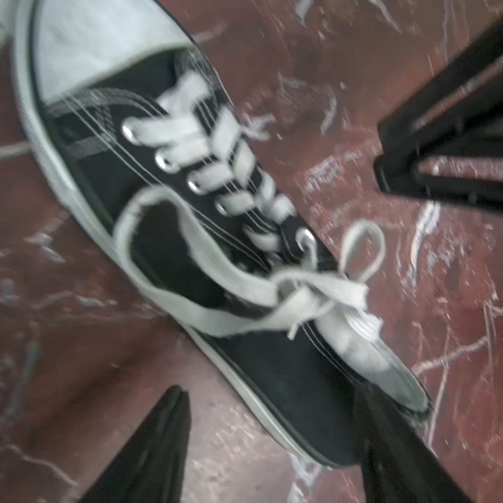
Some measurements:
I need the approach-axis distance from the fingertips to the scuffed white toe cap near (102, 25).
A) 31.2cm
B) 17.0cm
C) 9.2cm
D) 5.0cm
C)

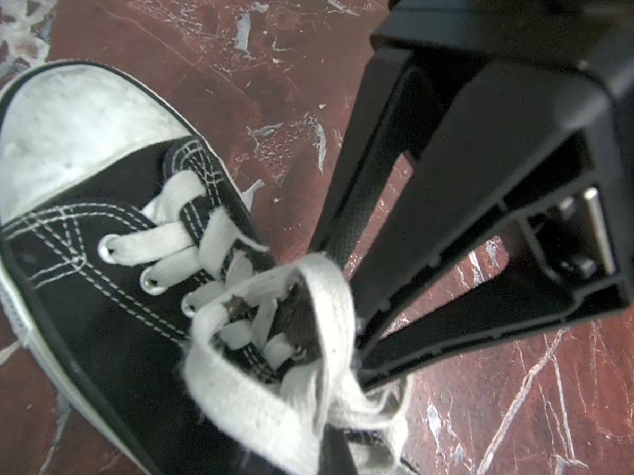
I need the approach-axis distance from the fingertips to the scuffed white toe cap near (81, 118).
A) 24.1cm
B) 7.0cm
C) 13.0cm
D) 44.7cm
B)

